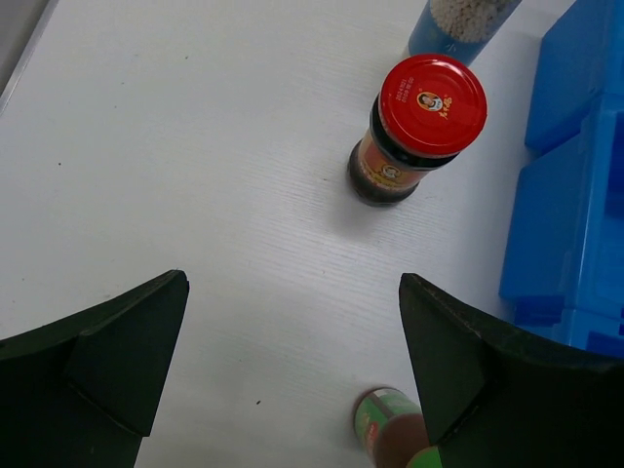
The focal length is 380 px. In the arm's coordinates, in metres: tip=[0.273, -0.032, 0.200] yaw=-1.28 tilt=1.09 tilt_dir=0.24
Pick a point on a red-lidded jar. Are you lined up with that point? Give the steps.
Red-lidded jar: at (430, 107)
Going straight down, the gripper lands at: (278, 300)
Gap right in the picture ≈ 0.085 m
Gap up in the picture ≈ 0.109 m
Picture right, in the arm's axes = (cos(yaw), sin(yaw)) = (cos(-1.28), sin(-1.28)) = (0.287, -0.958)
Picture up, in the arm's axes = (-sin(yaw), cos(yaw)) = (0.958, 0.287)
Move = gap right · picture right + gap up · picture up = 0.085 · (0.287, -0.958) + 0.109 · (0.958, 0.287) = (0.129, -0.050) m
Goal = tip + move = (0.273, -0.032) + (0.129, -0.050) = (0.402, -0.082) m
Length of the move = √(0.129² + (-0.050)²) = 0.138 m
Lined up (within 0.02 m)? 0.138 ≥ 0.02, so no
